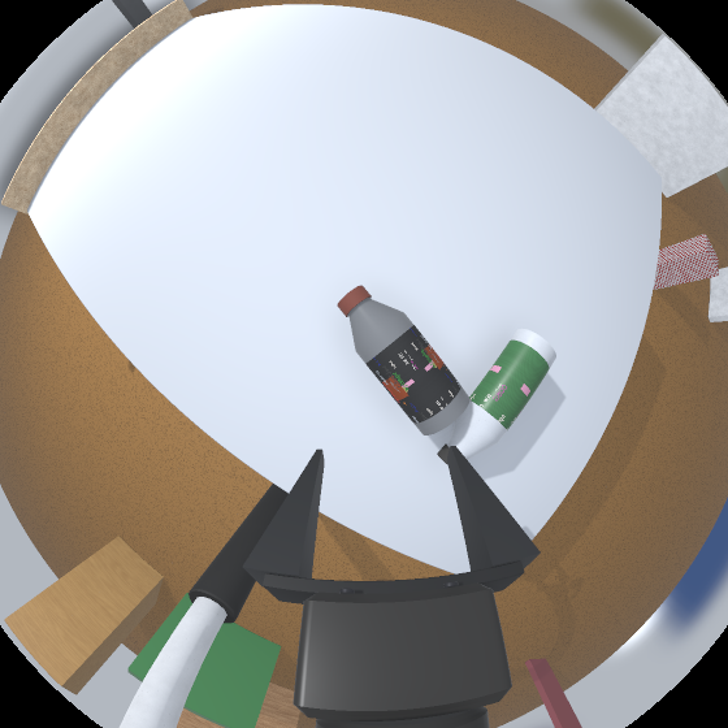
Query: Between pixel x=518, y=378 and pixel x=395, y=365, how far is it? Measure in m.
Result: 0.114 m
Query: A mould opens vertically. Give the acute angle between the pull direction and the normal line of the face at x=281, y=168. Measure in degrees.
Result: 0°
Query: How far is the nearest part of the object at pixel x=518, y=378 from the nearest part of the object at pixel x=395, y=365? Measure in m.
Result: 0.005 m
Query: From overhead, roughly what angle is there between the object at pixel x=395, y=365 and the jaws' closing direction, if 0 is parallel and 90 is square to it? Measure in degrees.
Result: 52°
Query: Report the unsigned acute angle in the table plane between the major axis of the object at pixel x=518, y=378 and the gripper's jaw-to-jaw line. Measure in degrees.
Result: 51°
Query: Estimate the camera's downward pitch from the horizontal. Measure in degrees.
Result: 87°
